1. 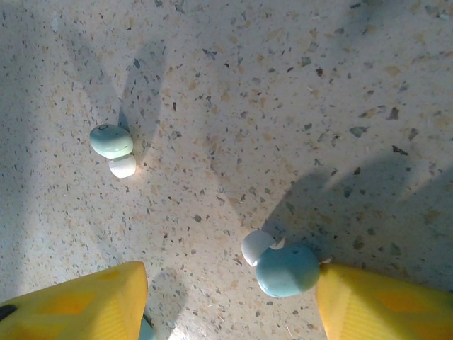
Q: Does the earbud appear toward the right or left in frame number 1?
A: Left.
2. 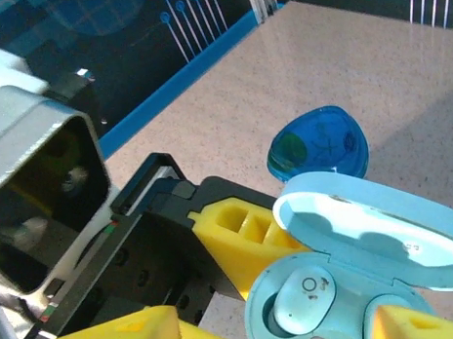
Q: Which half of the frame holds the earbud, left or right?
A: Right.
